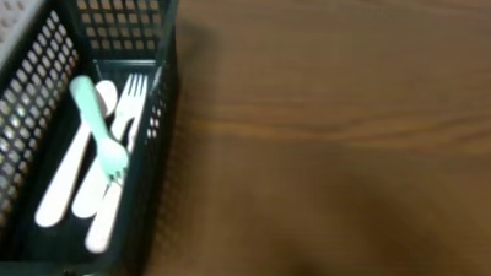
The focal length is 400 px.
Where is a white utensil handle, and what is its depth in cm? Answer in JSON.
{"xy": [54, 204], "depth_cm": 32.7}
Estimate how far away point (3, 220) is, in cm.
30.3
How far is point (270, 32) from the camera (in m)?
0.48
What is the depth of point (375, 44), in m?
0.48
